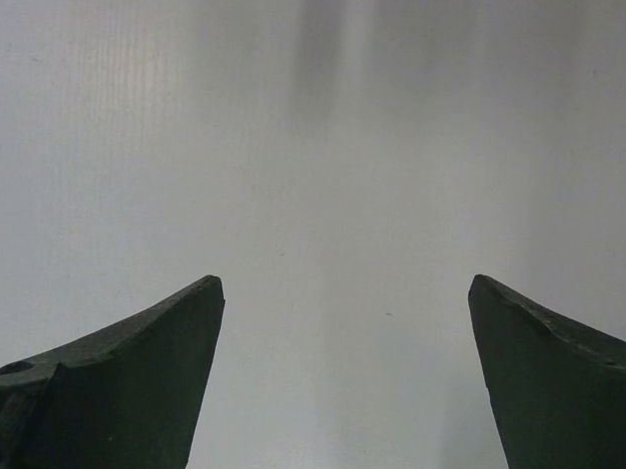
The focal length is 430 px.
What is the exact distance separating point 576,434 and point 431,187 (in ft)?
0.526

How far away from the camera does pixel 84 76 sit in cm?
24.8

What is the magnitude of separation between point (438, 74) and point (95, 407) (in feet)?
0.691

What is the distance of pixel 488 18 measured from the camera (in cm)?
21.6

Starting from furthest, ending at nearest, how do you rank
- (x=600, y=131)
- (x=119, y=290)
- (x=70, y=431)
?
1. (x=119, y=290)
2. (x=600, y=131)
3. (x=70, y=431)

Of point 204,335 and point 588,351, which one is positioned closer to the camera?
point 588,351

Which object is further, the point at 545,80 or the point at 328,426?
the point at 328,426

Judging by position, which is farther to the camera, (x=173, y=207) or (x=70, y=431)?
(x=173, y=207)

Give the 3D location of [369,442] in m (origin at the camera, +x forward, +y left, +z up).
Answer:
(0.234, -0.032, -0.115)

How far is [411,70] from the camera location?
223 mm

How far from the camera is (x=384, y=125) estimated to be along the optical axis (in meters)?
0.226

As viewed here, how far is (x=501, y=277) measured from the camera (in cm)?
22.0

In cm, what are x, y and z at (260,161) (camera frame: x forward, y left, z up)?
(23.6, 2.8, 4.0)

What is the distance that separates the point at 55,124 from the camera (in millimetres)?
252

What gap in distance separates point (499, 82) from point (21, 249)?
28.0 centimetres

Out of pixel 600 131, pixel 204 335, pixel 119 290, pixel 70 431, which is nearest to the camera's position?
pixel 70 431

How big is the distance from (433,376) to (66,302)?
21.0 cm

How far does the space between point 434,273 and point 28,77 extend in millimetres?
250

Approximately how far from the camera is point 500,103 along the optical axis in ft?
0.711

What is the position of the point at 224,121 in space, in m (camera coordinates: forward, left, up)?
(0.238, 0.047, 0.061)

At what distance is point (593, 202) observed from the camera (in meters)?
0.212

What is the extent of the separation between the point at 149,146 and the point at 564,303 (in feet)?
0.787

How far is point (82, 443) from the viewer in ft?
0.243
